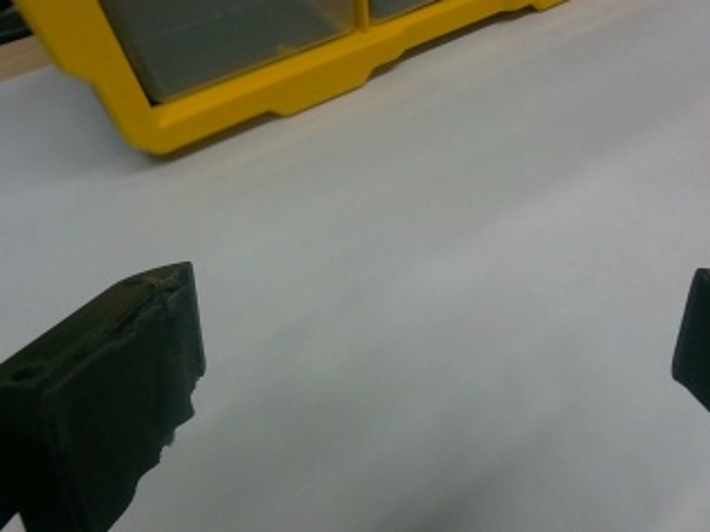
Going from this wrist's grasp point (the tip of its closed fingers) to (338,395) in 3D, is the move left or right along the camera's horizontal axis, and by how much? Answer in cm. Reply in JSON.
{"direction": "left", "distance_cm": 2.4}

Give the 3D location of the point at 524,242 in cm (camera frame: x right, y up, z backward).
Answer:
(7.4, 1.0, -20.3)

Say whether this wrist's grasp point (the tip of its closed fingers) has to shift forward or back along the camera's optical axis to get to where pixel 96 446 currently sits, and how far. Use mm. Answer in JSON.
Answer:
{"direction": "back", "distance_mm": 48}

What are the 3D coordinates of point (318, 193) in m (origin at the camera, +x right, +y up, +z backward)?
(-0.017, 0.034, -0.232)

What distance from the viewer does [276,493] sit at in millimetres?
155

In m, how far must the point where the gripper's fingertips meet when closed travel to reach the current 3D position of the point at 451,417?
0.069

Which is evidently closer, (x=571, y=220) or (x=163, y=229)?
(x=571, y=220)

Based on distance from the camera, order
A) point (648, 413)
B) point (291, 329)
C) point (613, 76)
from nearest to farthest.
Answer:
point (648, 413)
point (291, 329)
point (613, 76)

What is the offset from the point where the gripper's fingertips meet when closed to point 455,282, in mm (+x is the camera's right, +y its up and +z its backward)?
(23, 1, -82)

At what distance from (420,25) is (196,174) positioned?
0.496 feet

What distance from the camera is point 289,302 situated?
19.8cm

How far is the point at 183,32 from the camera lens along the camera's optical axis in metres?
0.221

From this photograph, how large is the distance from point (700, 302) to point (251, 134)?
23.1 cm

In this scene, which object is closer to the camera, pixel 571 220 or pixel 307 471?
pixel 307 471

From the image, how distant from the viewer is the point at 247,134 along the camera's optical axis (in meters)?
0.264

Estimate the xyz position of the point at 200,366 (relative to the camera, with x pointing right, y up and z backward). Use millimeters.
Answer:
(-27, -18, -87)

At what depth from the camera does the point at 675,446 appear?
0.487ft

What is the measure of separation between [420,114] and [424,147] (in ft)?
0.090

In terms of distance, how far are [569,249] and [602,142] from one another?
0.244 feet

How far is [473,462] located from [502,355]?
1.58 inches

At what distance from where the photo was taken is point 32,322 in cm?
20.5

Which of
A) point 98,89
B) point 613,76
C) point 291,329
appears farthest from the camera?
point 613,76

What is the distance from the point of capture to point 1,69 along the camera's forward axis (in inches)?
13.76

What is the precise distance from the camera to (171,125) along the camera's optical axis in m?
0.236

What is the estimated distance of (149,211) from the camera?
0.775 ft

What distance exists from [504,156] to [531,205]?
3.4 cm

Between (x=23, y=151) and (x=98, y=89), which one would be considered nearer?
(x=98, y=89)
